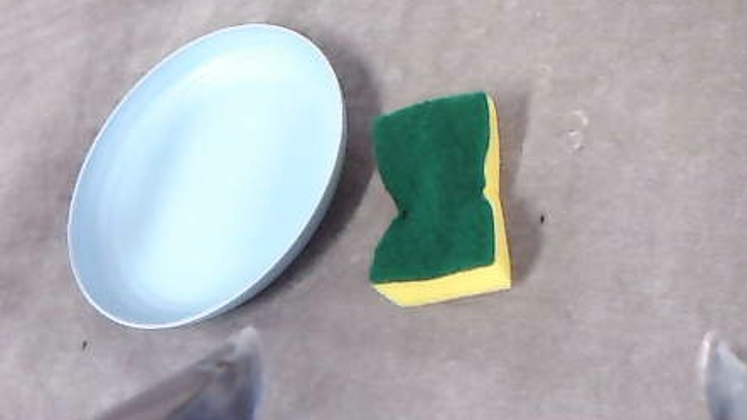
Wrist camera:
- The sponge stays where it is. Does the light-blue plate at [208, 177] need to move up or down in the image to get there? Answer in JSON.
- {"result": "down"}
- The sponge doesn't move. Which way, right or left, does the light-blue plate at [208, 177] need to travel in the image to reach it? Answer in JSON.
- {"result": "right"}
